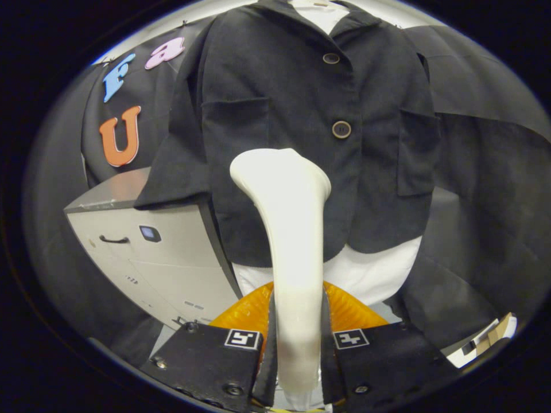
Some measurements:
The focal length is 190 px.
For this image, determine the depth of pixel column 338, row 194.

0.222 m

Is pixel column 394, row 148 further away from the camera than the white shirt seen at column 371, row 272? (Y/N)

N

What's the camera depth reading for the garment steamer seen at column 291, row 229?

0.122 m

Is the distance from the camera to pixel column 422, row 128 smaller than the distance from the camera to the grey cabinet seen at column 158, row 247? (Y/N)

Y

